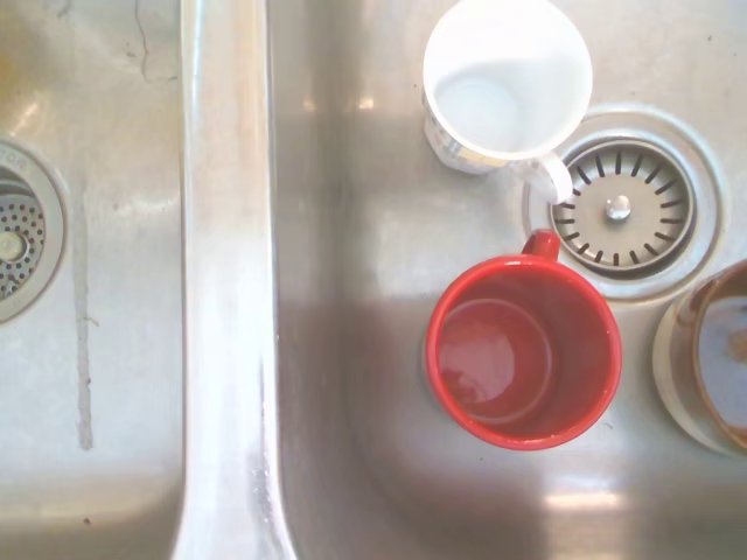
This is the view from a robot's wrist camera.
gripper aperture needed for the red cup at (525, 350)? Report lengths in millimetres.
Just about 96 mm.
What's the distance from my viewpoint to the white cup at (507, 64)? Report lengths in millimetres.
I'd estimate 409 mm.
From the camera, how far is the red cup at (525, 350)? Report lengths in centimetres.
Maybe 42.8 cm.
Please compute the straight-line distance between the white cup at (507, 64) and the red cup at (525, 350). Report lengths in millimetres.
Around 170 mm.
